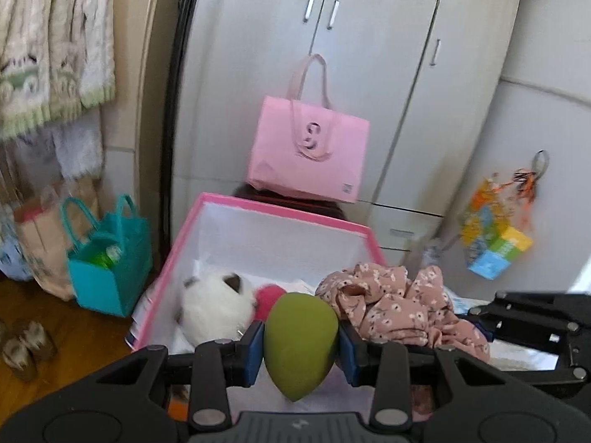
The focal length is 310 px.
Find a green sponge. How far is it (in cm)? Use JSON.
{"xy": [300, 343], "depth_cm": 13.4}
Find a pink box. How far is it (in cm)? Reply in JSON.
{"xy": [212, 231], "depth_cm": 36.0}
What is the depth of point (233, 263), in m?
0.388
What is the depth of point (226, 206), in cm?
34.2
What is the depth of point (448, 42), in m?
0.747
